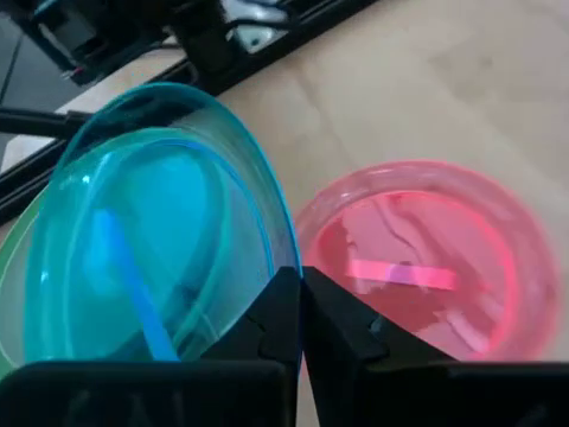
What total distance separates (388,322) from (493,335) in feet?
0.541

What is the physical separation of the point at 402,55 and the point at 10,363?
1.324 feet

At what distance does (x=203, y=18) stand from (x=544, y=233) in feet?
1.066

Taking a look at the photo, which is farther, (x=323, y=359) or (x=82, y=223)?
(x=82, y=223)

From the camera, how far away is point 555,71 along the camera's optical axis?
276 millimetres

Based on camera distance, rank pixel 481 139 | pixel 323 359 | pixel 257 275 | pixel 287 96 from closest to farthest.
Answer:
pixel 323 359, pixel 257 275, pixel 481 139, pixel 287 96

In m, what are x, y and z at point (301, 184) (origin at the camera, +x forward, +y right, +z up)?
(0.306, 0.013, 0.023)

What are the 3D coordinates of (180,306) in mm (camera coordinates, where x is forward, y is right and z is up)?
(126, -35, -31)

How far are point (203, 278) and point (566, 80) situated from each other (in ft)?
0.920

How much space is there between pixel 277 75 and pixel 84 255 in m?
0.308

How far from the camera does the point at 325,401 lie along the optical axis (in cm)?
7.9

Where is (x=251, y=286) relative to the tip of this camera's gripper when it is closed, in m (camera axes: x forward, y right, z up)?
(0.017, -0.014, -0.004)

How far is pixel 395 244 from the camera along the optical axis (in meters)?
0.250

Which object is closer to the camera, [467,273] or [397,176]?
[467,273]

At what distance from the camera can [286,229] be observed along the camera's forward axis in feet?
0.417

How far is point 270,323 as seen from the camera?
71 mm

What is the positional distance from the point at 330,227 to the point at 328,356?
0.200 m

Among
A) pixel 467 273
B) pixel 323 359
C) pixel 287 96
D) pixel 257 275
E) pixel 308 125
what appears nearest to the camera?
pixel 323 359

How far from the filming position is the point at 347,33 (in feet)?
1.257

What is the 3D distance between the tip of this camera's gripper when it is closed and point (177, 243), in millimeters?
46

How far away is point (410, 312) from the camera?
0.225m

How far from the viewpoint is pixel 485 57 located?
0.304 m

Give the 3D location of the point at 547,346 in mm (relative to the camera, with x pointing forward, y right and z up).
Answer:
(196, 129, -66)

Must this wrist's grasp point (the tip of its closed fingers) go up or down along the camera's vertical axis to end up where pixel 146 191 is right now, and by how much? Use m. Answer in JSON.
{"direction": "up", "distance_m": 0.028}

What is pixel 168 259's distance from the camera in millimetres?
130

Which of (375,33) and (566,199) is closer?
(566,199)

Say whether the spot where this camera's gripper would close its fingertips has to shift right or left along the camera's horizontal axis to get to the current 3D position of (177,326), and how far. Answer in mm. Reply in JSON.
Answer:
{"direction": "left", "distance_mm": 39}
